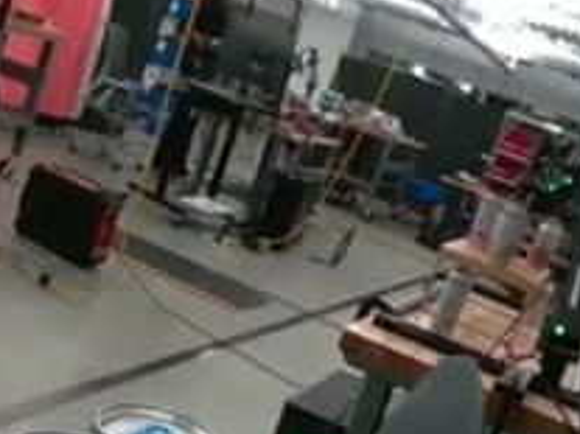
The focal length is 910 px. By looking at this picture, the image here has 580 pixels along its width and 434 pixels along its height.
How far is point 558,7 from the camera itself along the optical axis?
212.21 inches

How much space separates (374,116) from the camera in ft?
19.377

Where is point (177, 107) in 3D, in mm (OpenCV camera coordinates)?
(-691, -692, 5939)

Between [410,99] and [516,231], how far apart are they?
3.737m

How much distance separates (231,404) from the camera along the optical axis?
11.522ft

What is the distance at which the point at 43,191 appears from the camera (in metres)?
4.787

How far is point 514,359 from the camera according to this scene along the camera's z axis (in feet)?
6.145

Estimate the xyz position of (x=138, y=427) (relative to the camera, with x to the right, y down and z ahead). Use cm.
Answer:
(-5.9, 8.5, 37.2)

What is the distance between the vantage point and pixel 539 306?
211.5 cm

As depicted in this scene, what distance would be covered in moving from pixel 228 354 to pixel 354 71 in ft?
8.472

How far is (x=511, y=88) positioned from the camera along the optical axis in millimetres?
5675

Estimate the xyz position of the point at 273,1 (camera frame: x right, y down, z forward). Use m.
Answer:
(-0.086, -1.354, 5.813)

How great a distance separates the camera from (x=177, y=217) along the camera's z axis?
6.158 m

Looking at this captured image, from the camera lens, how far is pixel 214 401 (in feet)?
11.457

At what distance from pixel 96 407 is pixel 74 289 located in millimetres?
1205
